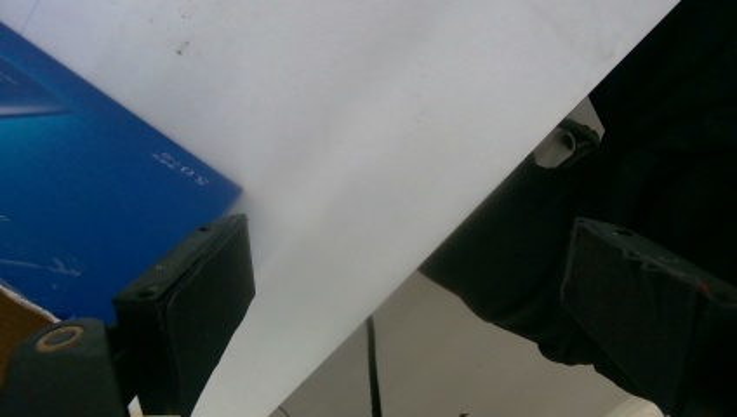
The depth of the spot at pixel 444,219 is 28.4 cm.
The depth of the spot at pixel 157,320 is 6.0 cm.
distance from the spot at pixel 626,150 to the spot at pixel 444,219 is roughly 23.3 cm
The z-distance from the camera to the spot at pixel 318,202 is 27.5 cm.
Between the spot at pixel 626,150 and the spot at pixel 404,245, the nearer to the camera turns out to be the spot at pixel 404,245.
